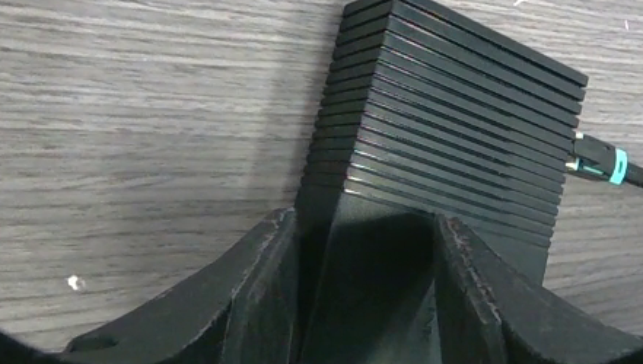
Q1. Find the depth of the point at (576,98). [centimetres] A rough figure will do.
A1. 16 centimetres.

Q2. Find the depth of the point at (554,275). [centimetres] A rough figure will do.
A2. 20 centimetres.

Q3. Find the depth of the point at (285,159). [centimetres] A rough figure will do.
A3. 16 centimetres.

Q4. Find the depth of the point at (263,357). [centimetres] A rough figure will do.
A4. 10 centimetres.

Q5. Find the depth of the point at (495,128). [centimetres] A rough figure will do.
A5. 15 centimetres.

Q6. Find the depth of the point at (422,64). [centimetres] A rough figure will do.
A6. 14 centimetres.

